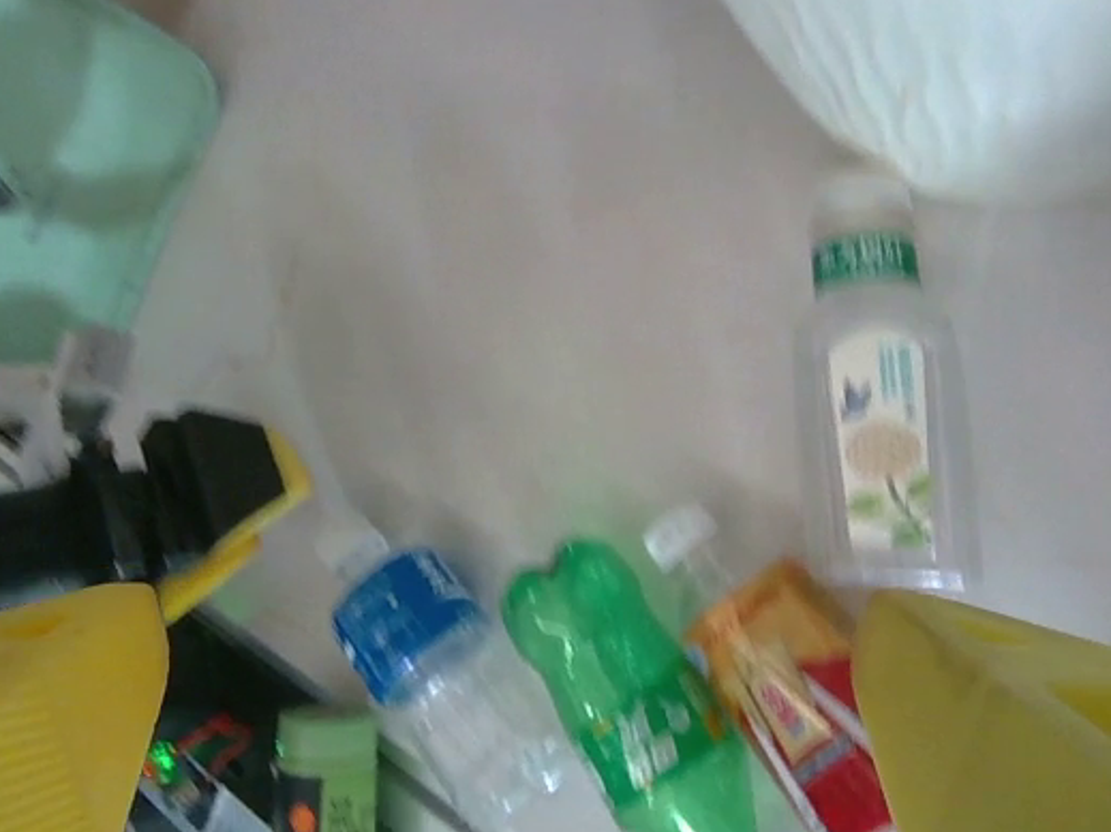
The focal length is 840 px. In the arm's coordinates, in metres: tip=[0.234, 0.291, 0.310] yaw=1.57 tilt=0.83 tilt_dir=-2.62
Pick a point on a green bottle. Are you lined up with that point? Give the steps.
Green bottle: pixel (638, 709)
Where the gripper would land, going straight down: (828, 557)
Error right in the picture ≈ -0.075 m
Error up in the picture ≈ -0.059 m
Picture right, in the arm's axes = (cos(yaw), sin(yaw)) = (cos(1.57), sin(1.57)) = (0.001, 1.000)
Picture up, in the arm's axes = (-sin(yaw), cos(yaw)) = (-1.000, 0.001)
Move = error right * picture right + error up * picture up = -0.075 * (0.001, 1.000) + (-0.059) * (-1.000, 0.001) = (0.059, -0.075) m
Target = tip + move = (0.234, 0.291) + (0.059, -0.075) = (0.293, 0.216) m
Distance to move = sqrt(0.059^2 + (-0.075)^2) = 0.095 m
Lined up (within 0.02 m)? 0.095 >= 0.02, so no
